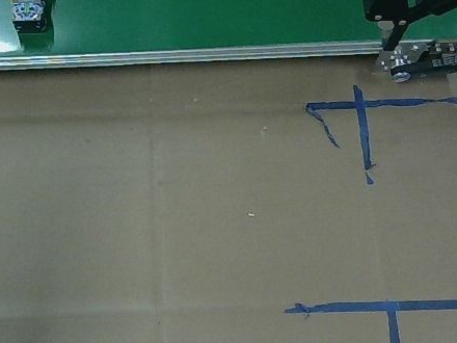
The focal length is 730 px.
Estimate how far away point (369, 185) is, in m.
0.835
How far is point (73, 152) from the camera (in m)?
0.868
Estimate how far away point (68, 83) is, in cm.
90.7
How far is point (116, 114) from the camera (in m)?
0.889
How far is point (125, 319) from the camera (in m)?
0.787
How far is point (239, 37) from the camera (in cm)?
84.0
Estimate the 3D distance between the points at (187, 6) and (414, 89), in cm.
29.2
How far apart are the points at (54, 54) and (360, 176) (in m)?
0.383
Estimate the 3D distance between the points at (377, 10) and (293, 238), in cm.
38.9
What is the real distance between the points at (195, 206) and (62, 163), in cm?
16.6
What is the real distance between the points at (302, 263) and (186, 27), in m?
0.300
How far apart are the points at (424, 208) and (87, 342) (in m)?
0.405
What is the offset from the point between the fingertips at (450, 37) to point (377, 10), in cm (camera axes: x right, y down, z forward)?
-7.0, -1.2, -5.2
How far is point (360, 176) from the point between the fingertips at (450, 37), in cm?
32.7
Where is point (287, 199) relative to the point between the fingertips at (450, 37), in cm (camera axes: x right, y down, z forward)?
-6.0, 14.9, 29.8
